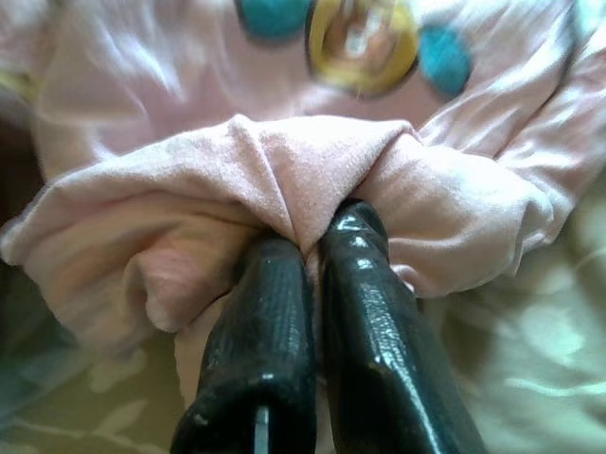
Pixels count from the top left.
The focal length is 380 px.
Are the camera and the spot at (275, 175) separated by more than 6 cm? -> Yes.
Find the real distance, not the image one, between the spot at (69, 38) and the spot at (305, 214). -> 11.6 cm.
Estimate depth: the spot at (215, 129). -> 10.0 cm.
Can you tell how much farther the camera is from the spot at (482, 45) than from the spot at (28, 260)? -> 7.3 cm.
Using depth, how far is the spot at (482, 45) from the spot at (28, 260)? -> 21.0 cm.
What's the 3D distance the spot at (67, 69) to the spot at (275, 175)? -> 10.0 cm.
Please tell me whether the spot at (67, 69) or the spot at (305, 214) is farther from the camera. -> The spot at (67, 69).
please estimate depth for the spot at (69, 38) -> 13.6 cm.
